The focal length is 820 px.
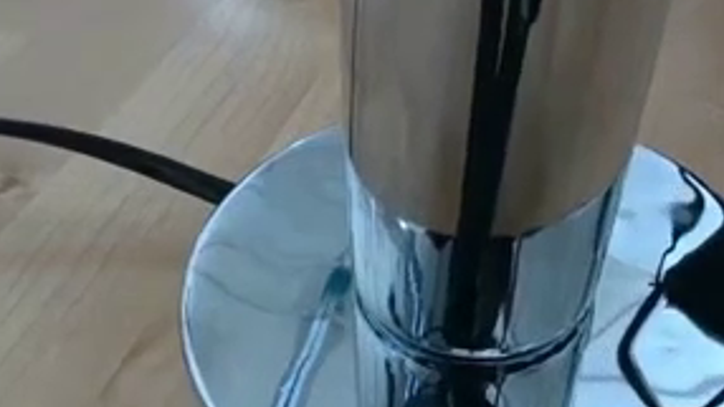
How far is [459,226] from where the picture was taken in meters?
0.089

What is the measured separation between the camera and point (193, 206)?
0.172 m

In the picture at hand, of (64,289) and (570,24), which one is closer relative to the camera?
(570,24)

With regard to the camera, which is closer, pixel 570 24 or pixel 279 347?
pixel 570 24

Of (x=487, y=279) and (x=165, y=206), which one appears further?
(x=165, y=206)

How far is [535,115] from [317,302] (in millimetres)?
64

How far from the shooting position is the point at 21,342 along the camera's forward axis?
14.6 centimetres

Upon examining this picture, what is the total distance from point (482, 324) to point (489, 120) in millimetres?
28

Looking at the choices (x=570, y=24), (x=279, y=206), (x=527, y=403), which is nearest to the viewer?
(x=570, y=24)

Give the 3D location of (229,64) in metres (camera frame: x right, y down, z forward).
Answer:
(-0.035, -0.036, 0.219)

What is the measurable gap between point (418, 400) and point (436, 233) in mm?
23

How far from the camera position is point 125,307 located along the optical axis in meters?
0.152

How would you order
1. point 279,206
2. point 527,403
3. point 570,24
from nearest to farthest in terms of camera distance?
1. point 570,24
2. point 527,403
3. point 279,206

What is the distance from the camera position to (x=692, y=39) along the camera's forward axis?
0.211 m

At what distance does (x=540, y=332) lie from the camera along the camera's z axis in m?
0.101

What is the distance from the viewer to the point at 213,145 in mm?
193

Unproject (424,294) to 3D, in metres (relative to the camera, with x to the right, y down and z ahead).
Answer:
(0.007, 0.011, 0.097)

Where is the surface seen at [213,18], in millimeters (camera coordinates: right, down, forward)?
(-41, -51, 237)

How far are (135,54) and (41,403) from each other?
0.375 feet

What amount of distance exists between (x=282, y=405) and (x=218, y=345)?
16mm

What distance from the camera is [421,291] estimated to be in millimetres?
97

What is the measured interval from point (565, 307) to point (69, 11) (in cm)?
19.1

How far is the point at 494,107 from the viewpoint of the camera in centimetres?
8.0
